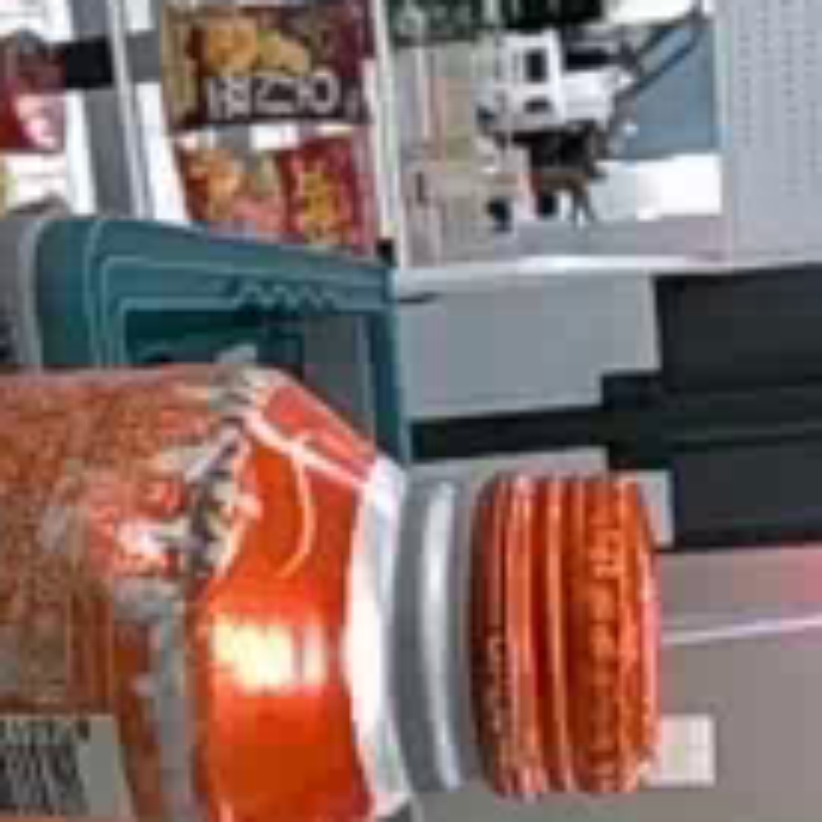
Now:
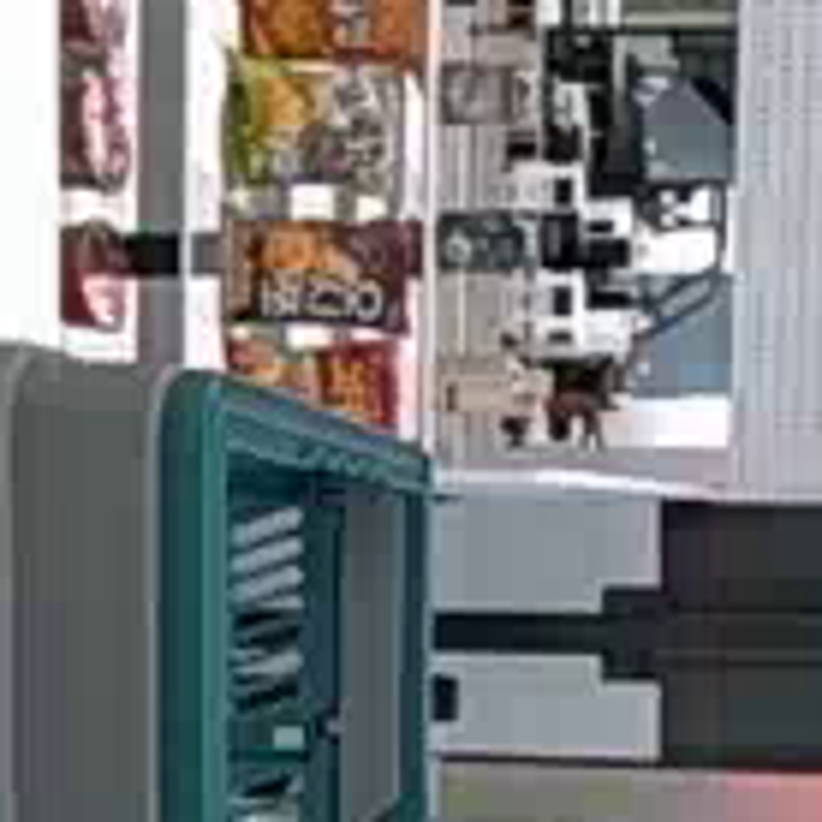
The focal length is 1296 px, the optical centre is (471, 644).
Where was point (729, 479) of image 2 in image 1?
[725, 247]
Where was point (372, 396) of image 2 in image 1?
[339, 195]
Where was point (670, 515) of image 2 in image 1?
[664, 292]
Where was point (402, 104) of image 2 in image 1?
out of view
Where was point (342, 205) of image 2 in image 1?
out of view
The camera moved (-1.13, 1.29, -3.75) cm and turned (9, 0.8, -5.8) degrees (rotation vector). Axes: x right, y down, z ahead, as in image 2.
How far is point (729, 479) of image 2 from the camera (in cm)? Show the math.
Match in image 1: (725, 247)
Lens distortion: small
Without the rotation = (725, 247) rotated by (-9, -0.8, 5.8) degrees = (726, 487)
Disparity in y = 487 - 479 = 8 px, too small to triangulate
Depth ≈ 164.4 cm
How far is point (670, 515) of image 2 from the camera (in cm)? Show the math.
Match in image 1: (664, 292)
Lens distortion: small
Without the rotation = (664, 292) rotated by (-9, -0.8, 5.8) degrees = (664, 523)
Disparity in y = 523 - 515 = 8 px, too small to triangulate
Depth ≈ 159.7 cm
